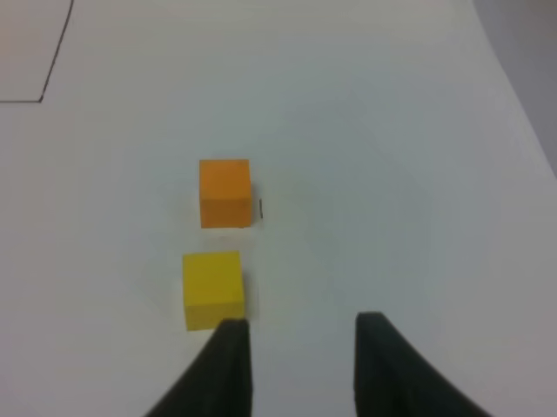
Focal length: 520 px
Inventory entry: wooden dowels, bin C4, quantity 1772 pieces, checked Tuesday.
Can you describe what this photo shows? An orange block and a yellow block sit near each other on a pale, mostly bare surface. Two blurry dark gripper fingers reach in from the bottom edge. There is a small dark mark beside the orange block and a thin dark line in the top left corner.
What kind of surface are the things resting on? A smooth, pale, whitish surface
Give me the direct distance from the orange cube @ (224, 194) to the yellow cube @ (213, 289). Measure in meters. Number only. 0.080
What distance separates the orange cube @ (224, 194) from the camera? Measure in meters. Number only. 0.394
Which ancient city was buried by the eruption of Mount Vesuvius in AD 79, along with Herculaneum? Pompeii
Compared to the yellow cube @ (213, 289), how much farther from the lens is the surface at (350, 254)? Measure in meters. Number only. 0.067
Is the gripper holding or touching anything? No, the gripper's fingers are open with nothing held between them.
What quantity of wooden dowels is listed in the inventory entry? 1772 pieces
